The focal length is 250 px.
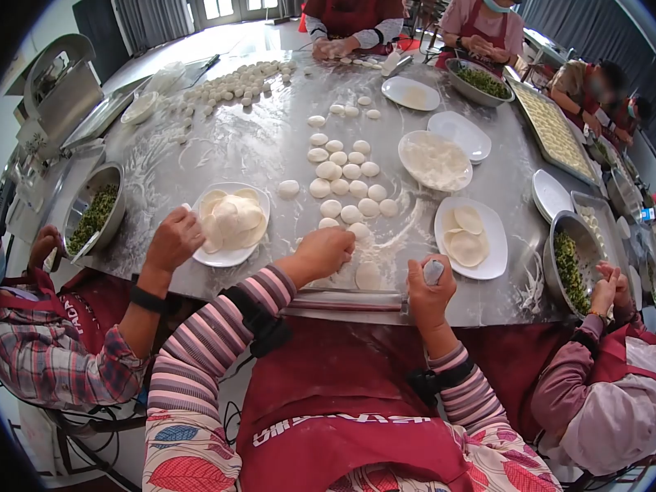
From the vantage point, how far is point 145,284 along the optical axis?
1.022 feet

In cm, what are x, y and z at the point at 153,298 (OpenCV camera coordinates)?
(-28.0, 8.3, 32.5)

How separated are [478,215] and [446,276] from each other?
0.26 meters

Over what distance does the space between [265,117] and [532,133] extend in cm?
96.6

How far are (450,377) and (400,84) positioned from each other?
0.78 meters

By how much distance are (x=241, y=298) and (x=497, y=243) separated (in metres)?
0.51

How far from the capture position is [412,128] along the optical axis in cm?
60.4

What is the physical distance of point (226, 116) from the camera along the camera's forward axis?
630 mm

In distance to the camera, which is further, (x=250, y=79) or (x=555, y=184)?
(x=250, y=79)

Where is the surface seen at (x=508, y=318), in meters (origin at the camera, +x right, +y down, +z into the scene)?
(0.370, 0.151, 0.408)

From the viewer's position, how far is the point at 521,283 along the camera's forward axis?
437mm

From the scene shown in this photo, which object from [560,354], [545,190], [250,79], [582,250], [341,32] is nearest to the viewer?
[560,354]

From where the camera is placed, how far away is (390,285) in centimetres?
43.6

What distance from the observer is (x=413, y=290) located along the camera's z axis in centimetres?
34.3

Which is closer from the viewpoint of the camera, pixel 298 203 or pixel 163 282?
pixel 163 282

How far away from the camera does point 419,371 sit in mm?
348

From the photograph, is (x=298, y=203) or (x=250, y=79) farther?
(x=250, y=79)

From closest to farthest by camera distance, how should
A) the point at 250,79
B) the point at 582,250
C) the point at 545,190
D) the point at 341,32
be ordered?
the point at 582,250, the point at 545,190, the point at 250,79, the point at 341,32

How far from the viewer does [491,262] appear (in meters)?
0.44

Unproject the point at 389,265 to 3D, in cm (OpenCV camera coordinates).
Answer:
(11.2, 3.6, 45.0)

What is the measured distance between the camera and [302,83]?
0.69 m

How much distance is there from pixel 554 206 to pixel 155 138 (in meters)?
1.23

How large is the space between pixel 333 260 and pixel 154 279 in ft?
0.93
